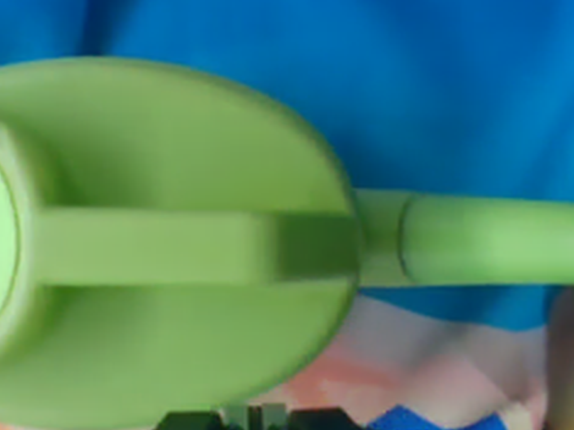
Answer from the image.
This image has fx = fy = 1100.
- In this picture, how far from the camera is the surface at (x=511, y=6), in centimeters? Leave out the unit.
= 38.9
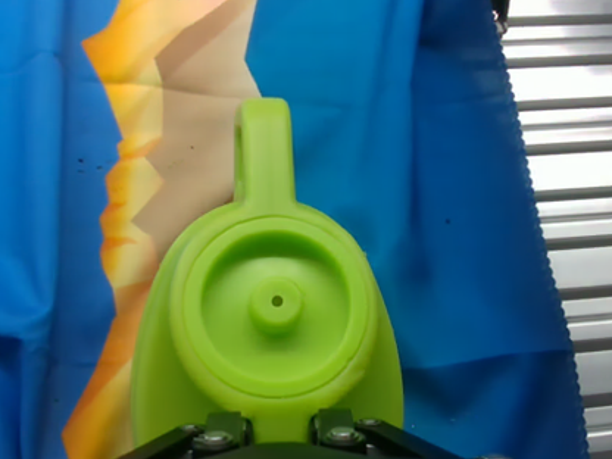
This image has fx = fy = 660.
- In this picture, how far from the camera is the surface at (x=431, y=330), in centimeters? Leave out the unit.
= 47.6
